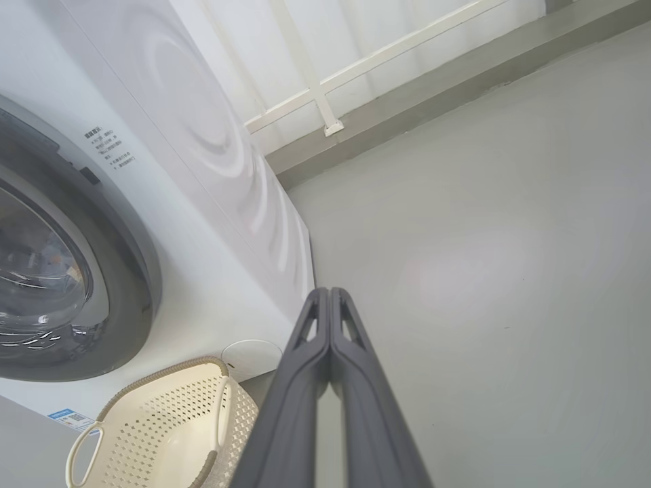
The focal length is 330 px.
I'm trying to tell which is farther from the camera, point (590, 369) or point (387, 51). point (387, 51)
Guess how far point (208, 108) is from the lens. 60.8 cm
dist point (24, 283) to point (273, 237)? 43.6 cm
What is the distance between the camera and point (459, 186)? 84.7 cm
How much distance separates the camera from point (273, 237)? 65.6 cm
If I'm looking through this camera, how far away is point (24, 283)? 54.0 cm
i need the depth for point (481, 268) 63.2 cm
